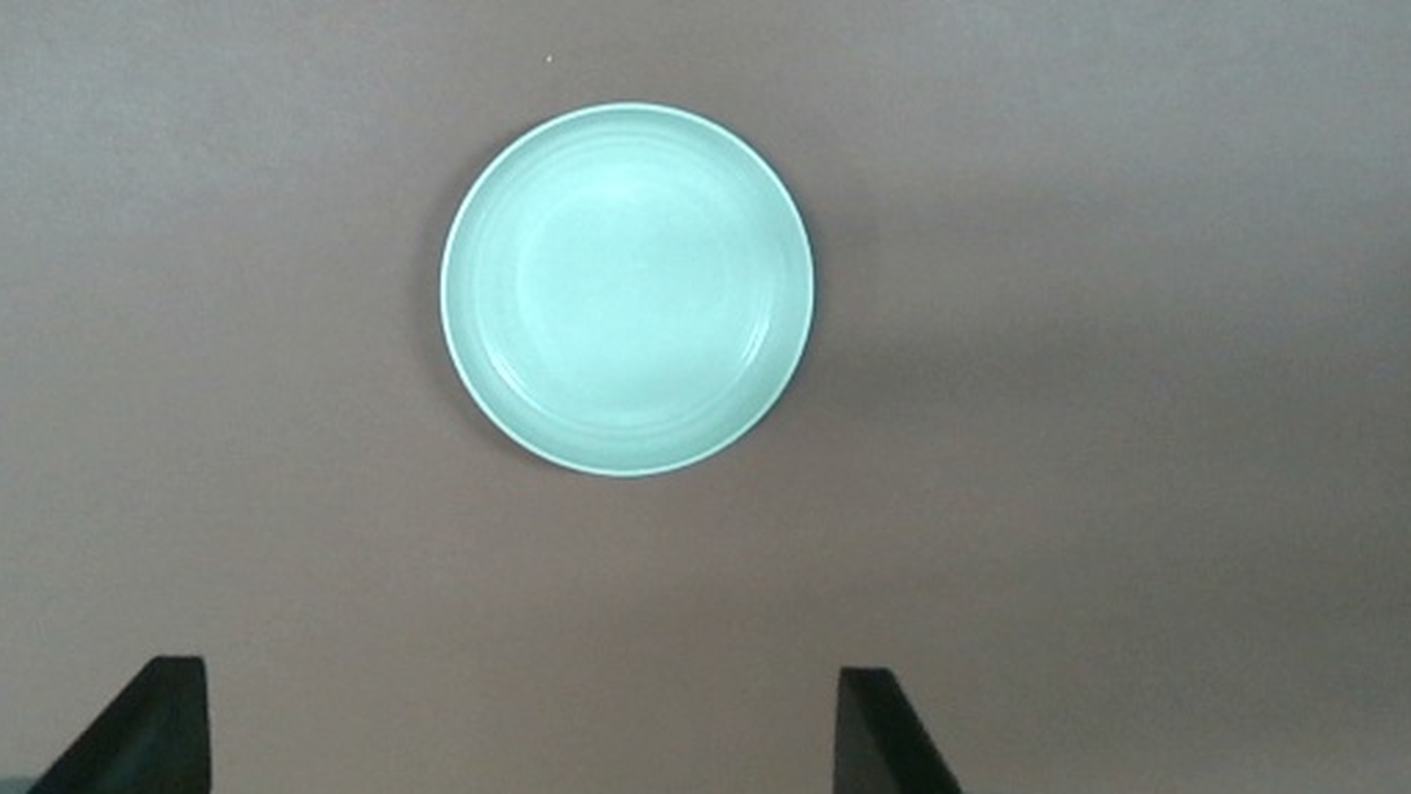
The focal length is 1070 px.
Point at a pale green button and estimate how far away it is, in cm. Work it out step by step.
Pixel: (626, 271)
Edge pixels: (442, 290), (811, 290)
Size in the image = 811 - 442 = 369 px
Actual size ≈ 17.9 cm
Distance = focal length × actual size / size in the image = 1070 × 17.9 / 369 = 51.9 cm
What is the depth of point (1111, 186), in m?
0.521
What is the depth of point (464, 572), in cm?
55.7
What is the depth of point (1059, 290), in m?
0.530
